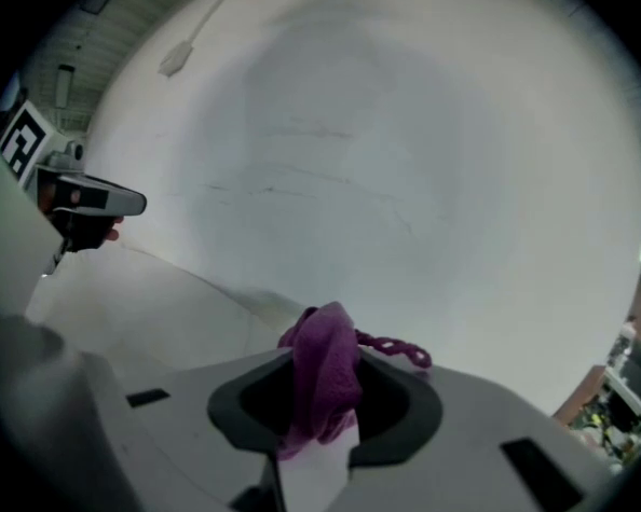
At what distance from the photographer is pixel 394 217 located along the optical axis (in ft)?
0.604

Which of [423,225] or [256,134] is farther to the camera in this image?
[256,134]

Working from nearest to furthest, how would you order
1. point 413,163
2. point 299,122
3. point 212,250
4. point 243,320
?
point 413,163, point 299,122, point 243,320, point 212,250

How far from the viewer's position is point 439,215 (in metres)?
0.169

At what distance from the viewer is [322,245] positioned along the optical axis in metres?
0.213

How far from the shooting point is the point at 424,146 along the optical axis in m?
0.158

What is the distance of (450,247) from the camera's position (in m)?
0.171

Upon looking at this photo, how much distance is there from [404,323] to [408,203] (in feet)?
0.535

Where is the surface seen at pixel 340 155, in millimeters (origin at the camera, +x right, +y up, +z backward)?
(24, 126, -186)

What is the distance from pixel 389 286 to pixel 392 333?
0.075 meters

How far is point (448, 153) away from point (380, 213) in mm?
121

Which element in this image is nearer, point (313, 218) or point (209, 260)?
point (313, 218)

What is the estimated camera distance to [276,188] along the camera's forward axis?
0.214m

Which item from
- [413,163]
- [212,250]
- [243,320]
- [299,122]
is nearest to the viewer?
[413,163]

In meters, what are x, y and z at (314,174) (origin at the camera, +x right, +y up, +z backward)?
(-0.008, 0.105, -0.199)

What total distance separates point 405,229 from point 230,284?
0.285 meters

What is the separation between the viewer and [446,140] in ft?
0.486

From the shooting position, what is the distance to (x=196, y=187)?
25.1 centimetres

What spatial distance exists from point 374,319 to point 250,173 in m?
0.279

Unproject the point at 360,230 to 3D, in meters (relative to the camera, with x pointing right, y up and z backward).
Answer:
(0.050, 0.032, -0.197)

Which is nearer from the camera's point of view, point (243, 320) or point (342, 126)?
point (342, 126)

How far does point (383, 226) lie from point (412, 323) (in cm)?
14.3

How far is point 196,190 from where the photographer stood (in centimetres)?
25.2
